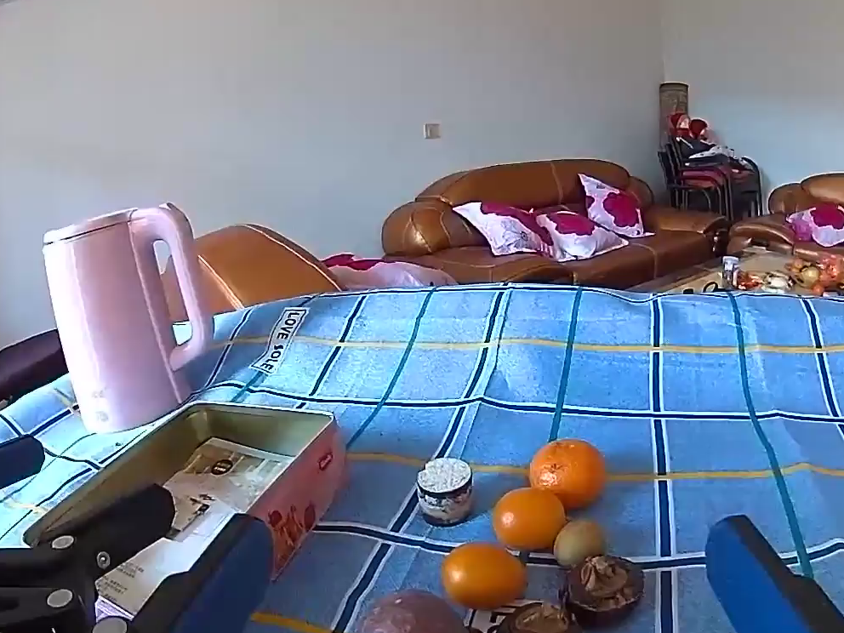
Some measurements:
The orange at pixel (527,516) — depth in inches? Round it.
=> The distance between the camera and the orange at pixel (527,516) comes out to 11 in.
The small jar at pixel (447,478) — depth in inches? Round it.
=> The distance between the camera and the small jar at pixel (447,478) comes out to 12 in.
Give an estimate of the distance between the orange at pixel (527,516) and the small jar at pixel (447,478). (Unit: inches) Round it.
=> The distance of the orange at pixel (527,516) from the small jar at pixel (447,478) is about 2 in.
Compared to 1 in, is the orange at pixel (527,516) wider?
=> Yes.
